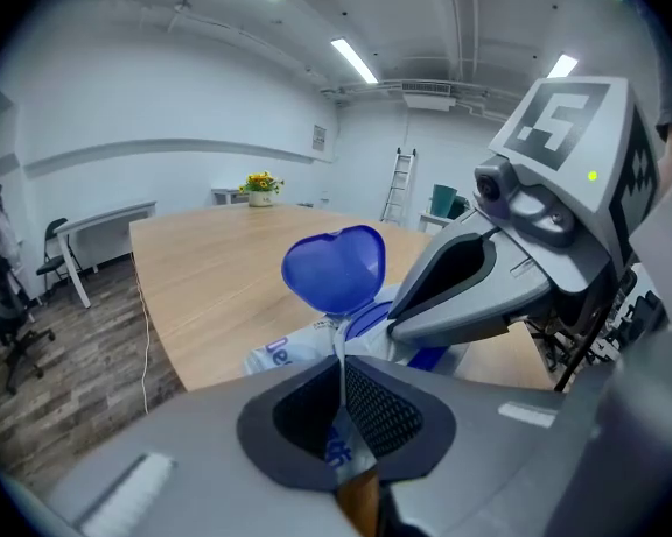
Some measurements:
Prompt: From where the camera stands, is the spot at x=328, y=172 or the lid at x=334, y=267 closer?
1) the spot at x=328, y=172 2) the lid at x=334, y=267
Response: 2)

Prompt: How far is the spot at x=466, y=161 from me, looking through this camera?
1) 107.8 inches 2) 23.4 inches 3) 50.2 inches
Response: 1)

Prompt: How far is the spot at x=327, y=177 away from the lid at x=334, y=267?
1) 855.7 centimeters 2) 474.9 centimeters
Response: 2)

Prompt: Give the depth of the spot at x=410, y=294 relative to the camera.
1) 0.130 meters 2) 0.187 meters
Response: 1)

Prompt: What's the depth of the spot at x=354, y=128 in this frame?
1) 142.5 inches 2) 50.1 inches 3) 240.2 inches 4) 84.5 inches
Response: 1)

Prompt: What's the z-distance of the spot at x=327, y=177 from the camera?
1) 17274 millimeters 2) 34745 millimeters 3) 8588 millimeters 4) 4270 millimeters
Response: 4)

